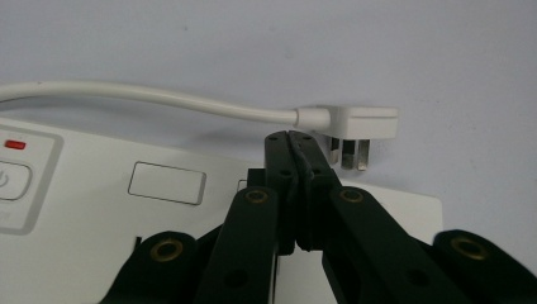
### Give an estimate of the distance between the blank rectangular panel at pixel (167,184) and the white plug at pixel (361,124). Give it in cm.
9.3

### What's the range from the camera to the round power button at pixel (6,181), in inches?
4.0

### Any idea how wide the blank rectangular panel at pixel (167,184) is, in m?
0.014

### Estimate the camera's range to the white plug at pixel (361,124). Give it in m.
0.133

